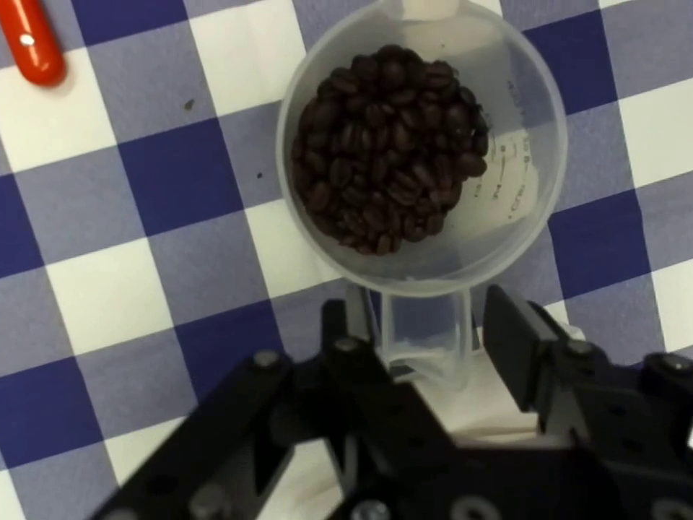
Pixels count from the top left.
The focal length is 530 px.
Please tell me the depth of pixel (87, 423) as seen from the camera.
235 mm.
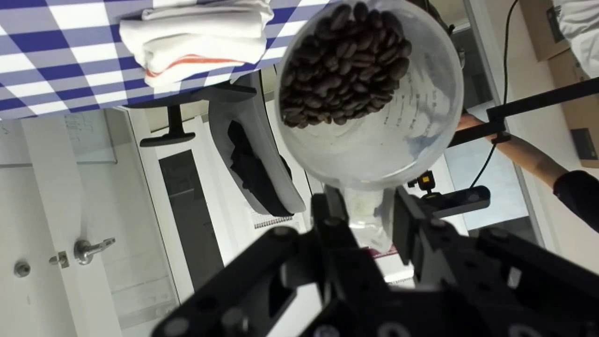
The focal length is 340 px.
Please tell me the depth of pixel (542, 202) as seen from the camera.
2173 mm.
